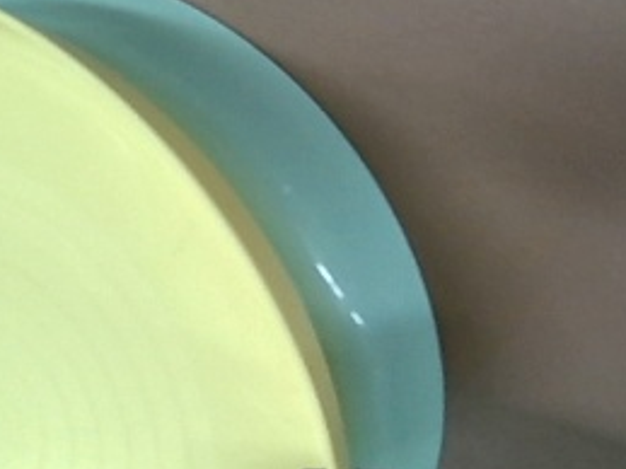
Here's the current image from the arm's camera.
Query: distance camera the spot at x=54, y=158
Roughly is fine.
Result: From where the picture was taken, the spot at x=54, y=158 is about 17 centimetres away.
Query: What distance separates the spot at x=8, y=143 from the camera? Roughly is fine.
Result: Along the camera's viewing axis, the spot at x=8, y=143 is 18 centimetres out.
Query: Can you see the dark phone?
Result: Nope.
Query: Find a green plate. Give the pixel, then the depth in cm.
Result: x=337, y=235, 19 centimetres
